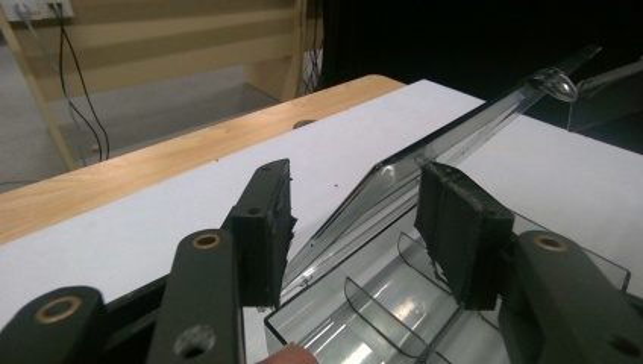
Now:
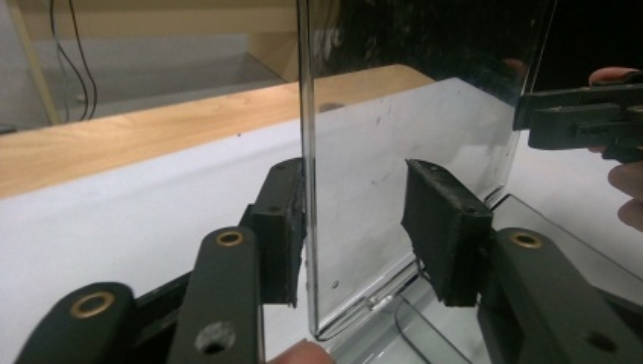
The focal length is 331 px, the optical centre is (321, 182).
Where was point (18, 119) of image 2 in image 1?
[42, 174]
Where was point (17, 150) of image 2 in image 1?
[32, 198]
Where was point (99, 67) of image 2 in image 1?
[109, 116]
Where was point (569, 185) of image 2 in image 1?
[529, 164]
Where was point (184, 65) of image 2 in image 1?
[187, 103]
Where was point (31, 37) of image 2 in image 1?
[46, 99]
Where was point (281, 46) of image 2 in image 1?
[275, 71]
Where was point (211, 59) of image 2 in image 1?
[212, 94]
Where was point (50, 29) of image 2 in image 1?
[62, 89]
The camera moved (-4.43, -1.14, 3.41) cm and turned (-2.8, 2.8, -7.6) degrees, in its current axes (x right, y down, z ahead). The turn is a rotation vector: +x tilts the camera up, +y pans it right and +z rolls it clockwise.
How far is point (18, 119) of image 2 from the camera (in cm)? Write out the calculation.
Match in image 1: (42, 174)
Lens distortion: small
Without the rotation = (42, 174) rotated by (2.8, -2.8, 7.6) degrees = (16, 117)
Parallax in x = 16 - 18 = -2 px, too small to triangulate
Depth ≈ 127.9 cm
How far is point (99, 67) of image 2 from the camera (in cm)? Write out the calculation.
Match in image 1: (109, 116)
Lens distortion: small
Without the rotation = (109, 116) rotated by (2.8, -2.8, 7.6) degrees = (95, 67)
Parallax in x = 95 - 99 = -4 px, too small to triangulate
Depth ≈ 167.1 cm
